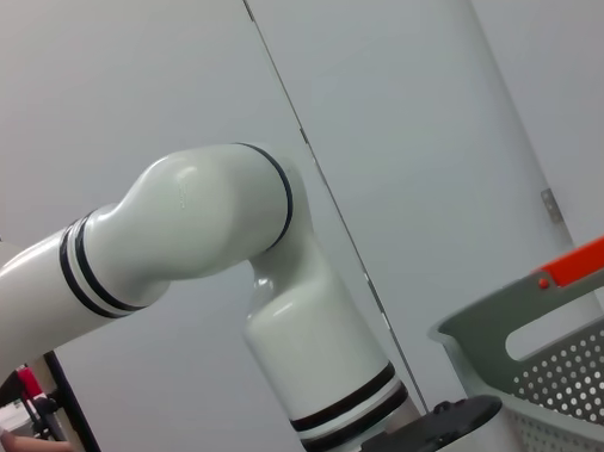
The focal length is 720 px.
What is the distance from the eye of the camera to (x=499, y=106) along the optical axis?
0.942 metres

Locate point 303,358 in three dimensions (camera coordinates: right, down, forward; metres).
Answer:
(0.001, 0.073, 0.396)

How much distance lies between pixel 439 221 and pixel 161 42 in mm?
431

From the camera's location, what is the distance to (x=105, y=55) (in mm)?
954

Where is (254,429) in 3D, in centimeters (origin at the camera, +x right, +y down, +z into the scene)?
(-6.2, 27.1, 96.1)

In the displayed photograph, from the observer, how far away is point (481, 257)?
3.114ft

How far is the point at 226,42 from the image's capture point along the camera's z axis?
949mm

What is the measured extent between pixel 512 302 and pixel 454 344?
104 millimetres

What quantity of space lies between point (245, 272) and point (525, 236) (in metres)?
0.371

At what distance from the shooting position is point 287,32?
947 millimetres

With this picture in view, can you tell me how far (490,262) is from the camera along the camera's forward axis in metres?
0.949

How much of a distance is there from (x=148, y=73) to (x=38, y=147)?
0.568 feet

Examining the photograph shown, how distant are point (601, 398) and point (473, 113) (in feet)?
1.443

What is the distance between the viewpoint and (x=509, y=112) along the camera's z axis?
0.941 metres

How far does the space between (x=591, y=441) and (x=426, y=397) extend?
593 mm

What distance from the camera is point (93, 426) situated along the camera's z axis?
0.966 m

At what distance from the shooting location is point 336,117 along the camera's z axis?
949 mm

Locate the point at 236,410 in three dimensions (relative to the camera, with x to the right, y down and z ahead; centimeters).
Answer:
(-8.6, 24.6, 96.0)
